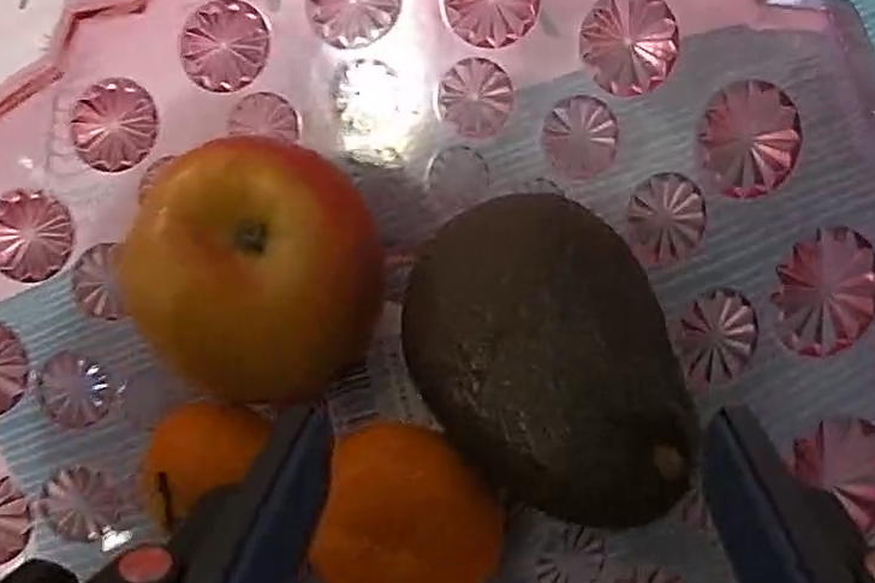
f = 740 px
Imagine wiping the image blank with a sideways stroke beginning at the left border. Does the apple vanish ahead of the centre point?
Yes.

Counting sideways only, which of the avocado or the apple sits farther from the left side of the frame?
The avocado.

